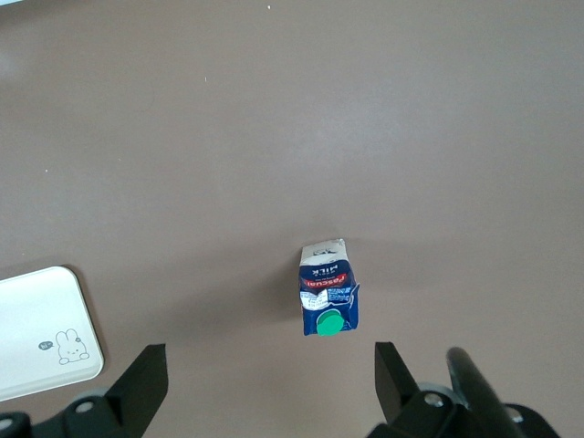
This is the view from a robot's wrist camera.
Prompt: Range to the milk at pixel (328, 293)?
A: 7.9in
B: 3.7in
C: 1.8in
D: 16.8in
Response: D: 16.8in

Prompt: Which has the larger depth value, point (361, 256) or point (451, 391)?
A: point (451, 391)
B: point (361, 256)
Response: B: point (361, 256)

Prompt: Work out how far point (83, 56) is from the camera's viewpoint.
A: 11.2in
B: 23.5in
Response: B: 23.5in

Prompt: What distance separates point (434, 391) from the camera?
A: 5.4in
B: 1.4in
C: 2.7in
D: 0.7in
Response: A: 5.4in

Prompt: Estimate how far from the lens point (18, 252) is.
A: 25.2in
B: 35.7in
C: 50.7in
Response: A: 25.2in

